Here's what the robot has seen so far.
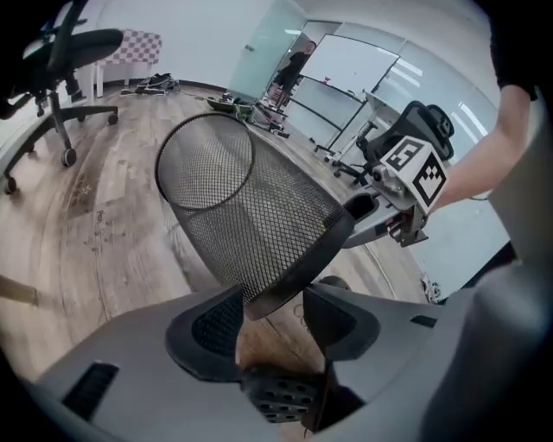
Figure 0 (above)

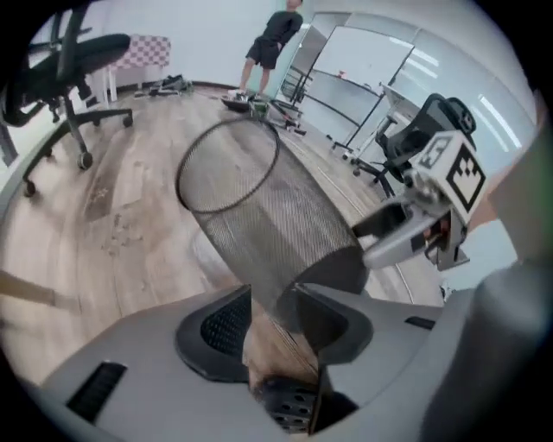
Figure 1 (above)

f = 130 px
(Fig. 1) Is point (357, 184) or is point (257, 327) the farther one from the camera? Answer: point (357, 184)
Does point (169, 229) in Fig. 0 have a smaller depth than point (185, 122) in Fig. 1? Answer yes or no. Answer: Yes.
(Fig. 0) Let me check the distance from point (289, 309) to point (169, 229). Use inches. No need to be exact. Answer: 13
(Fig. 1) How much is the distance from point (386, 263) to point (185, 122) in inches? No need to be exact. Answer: 38
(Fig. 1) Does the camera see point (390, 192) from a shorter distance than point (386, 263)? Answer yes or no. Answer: No.
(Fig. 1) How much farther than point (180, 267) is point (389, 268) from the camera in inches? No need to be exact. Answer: 11
